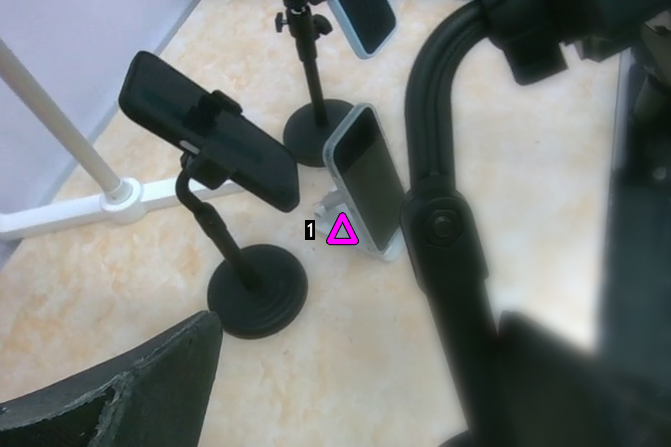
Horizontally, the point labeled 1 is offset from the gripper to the left.
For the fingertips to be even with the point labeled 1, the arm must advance 0.310 metres.
